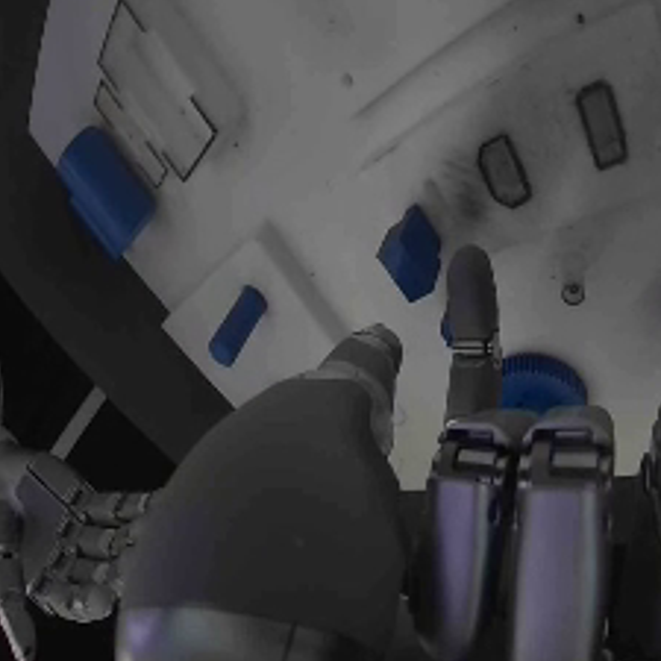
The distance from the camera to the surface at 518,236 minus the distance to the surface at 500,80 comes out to 3 centimeters.
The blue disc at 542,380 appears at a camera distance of 17 centimeters.
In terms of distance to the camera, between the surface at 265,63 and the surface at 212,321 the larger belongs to the surface at 212,321.
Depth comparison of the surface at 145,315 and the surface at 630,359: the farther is the surface at 145,315.
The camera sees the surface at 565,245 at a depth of 14 centimeters.
